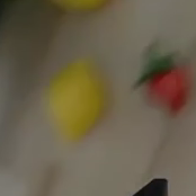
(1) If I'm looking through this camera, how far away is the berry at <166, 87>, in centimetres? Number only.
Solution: 27.1
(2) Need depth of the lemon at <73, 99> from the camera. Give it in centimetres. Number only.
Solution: 28.4
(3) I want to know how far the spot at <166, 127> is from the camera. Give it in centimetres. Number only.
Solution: 29.1
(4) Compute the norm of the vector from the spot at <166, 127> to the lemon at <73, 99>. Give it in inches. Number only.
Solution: 2.9
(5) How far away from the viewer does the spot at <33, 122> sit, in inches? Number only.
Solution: 13.1
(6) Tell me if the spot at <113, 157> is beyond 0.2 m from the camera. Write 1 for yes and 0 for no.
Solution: 1
